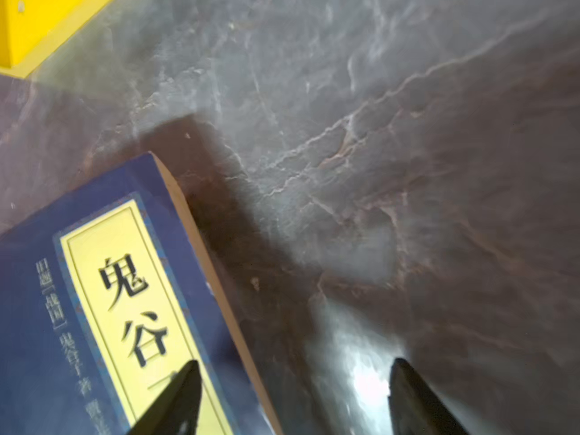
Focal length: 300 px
Q: To approach the navy book at (7,342) from its side facing away from the gripper, should you come in from the right or left, in the camera's view?
A: left
Q: If the yellow label at (146,318) tows the navy book at (7,342) behind it, which way is the pair heading in the image, right or left?
A: right
